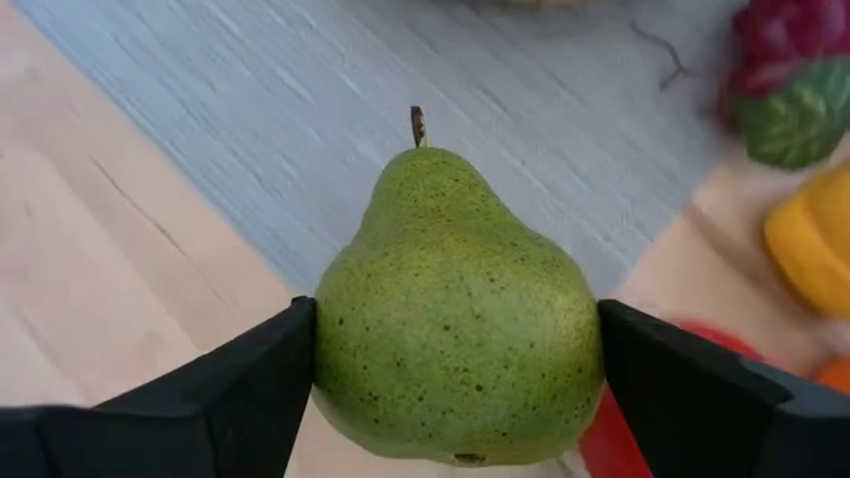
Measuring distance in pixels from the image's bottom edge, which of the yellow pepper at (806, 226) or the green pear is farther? the yellow pepper
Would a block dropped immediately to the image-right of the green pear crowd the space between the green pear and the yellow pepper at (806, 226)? yes
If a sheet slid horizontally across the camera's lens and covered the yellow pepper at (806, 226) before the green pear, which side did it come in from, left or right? right
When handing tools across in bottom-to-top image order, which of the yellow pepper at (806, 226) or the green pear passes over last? the yellow pepper
